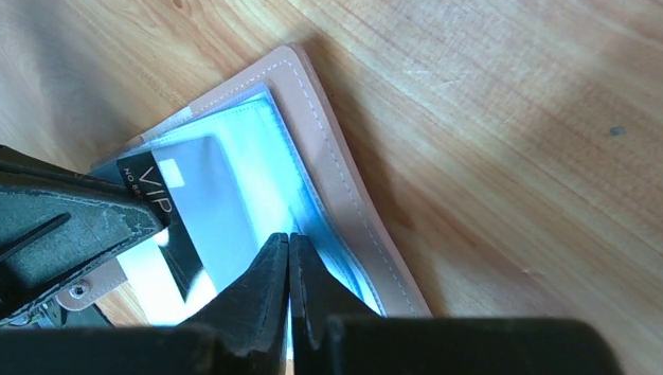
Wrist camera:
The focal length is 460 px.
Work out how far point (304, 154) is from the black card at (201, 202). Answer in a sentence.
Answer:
The black card at (201, 202) lies at a distance from point (304, 154) of about 2.1 inches.
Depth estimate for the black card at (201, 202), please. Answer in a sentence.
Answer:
The depth of the black card at (201, 202) is 6.4 inches.
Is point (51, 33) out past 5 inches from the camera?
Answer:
Yep
